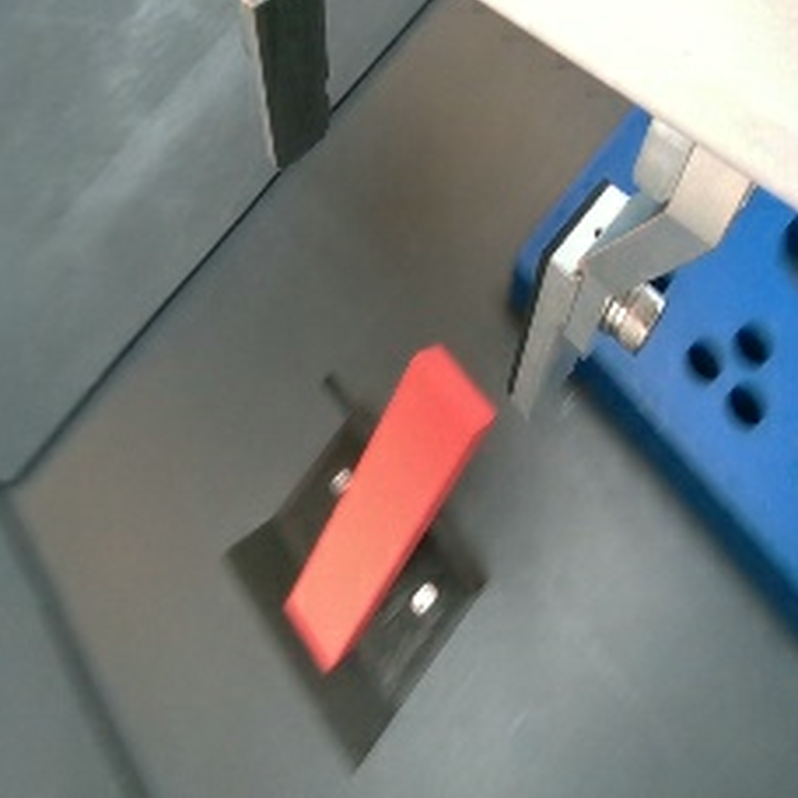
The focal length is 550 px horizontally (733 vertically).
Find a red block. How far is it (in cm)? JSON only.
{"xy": [435, 418], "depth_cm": 25.7}
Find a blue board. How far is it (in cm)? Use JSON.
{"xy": [736, 390], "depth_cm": 29.9}
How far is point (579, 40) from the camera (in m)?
0.083
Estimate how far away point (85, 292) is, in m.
0.396
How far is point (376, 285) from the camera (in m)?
0.398
